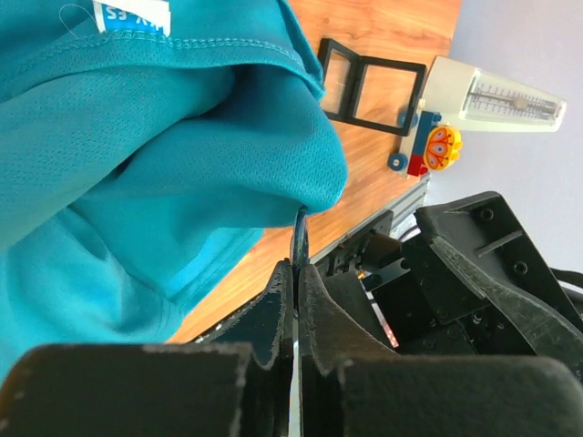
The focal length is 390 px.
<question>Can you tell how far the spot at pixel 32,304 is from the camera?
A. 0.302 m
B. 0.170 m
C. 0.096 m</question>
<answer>B. 0.170 m</answer>
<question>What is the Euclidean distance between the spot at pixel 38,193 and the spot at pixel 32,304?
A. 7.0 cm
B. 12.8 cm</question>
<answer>A. 7.0 cm</answer>
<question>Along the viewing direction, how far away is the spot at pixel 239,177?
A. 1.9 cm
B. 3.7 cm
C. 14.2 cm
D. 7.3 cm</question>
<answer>C. 14.2 cm</answer>
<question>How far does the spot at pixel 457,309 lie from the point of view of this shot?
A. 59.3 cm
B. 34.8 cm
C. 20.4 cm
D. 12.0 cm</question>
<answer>C. 20.4 cm</answer>
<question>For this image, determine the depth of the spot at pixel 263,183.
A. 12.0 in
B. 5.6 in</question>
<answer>B. 5.6 in</answer>
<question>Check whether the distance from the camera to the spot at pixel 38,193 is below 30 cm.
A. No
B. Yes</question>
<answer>B. Yes</answer>
